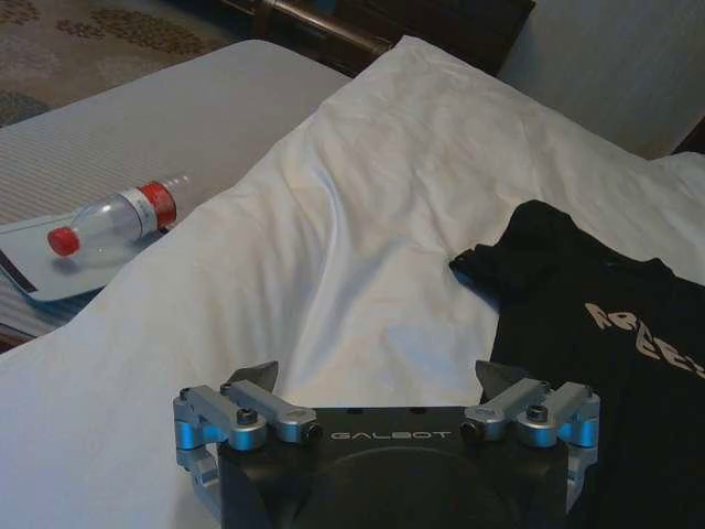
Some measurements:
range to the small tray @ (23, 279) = 476 millimeters
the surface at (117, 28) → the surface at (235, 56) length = 1503 millimeters
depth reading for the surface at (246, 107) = 1074 millimeters
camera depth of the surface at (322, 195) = 510 millimeters
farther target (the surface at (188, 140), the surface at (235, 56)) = the surface at (235, 56)
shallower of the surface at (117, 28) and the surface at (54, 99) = the surface at (54, 99)
